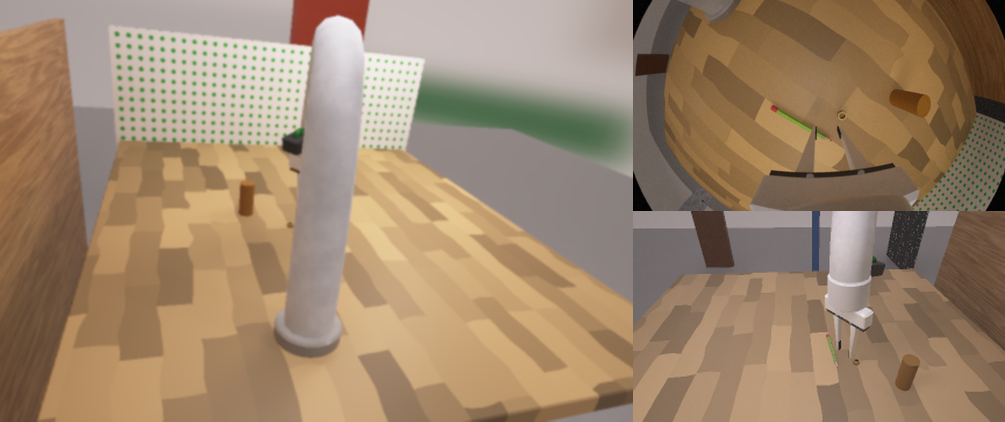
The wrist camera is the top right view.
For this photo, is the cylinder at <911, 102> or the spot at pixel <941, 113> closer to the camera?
cylinder at <911, 102>
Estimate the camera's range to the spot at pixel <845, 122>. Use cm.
18.5
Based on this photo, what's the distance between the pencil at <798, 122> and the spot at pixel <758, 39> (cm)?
14.3
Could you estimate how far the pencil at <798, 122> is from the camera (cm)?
17.5
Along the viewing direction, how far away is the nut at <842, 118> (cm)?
17.9
